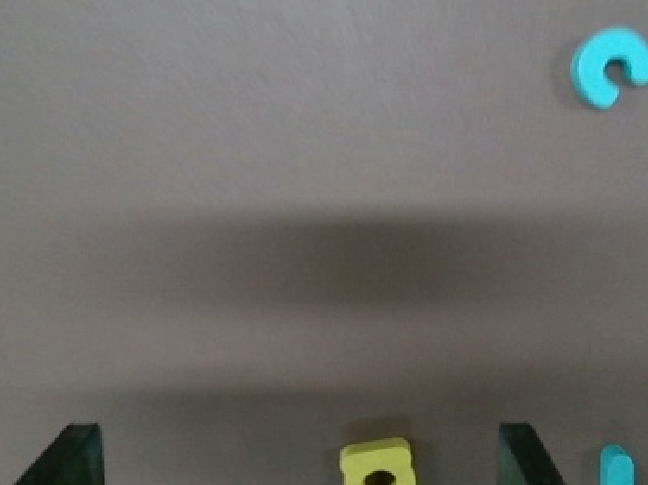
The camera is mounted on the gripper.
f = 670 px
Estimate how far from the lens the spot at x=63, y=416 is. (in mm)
Around 239 mm.
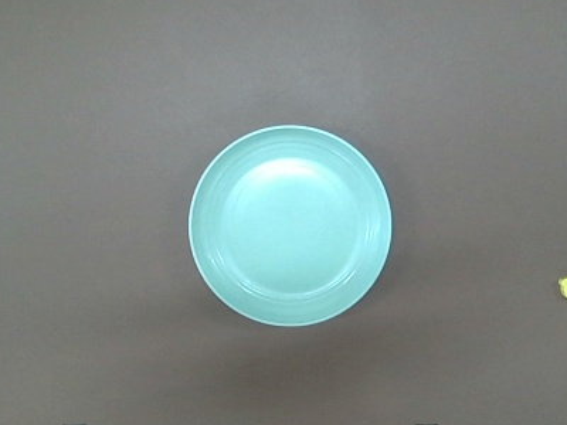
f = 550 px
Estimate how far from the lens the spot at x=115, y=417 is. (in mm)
Around 573 mm.
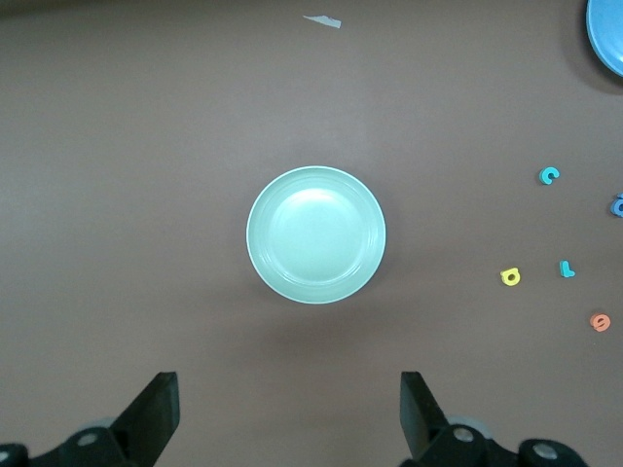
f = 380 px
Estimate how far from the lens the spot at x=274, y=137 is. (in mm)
Around 546 mm.
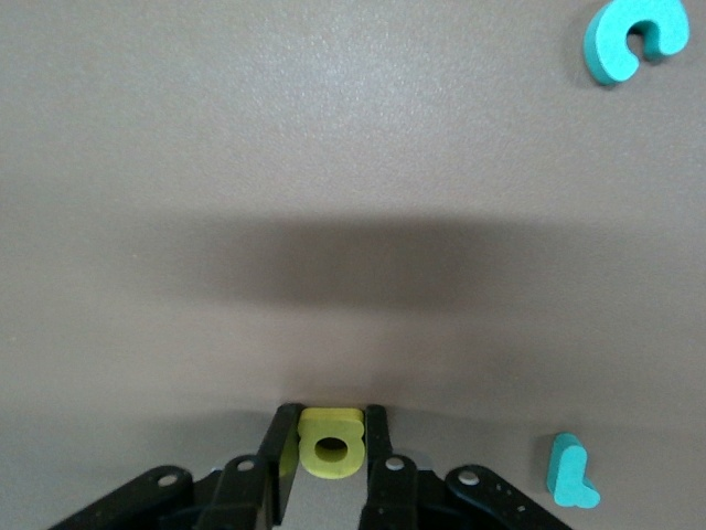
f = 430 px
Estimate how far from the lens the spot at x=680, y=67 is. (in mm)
Around 126 mm.
